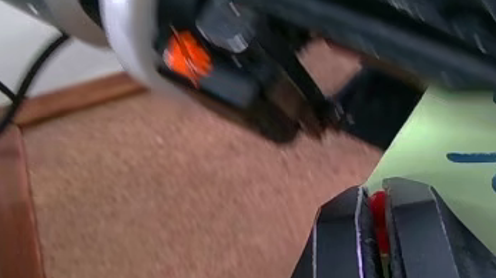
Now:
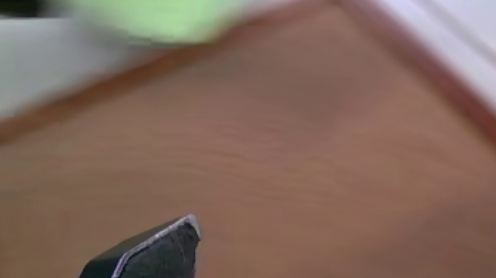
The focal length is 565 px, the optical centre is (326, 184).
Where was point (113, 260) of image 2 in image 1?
on the gripper
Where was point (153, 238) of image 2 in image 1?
on the gripper
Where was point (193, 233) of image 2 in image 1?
on the gripper
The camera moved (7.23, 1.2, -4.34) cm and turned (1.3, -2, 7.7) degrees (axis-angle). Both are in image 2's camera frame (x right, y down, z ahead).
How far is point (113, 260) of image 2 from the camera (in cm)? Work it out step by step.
Match in image 1: it moves with the camera, so can't triangulate
Estimated depth ~ 7.8 cm
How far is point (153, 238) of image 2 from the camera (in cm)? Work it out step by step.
Match in image 1: it moves with the camera, so can't triangulate
Estimated depth ~ 8.8 cm
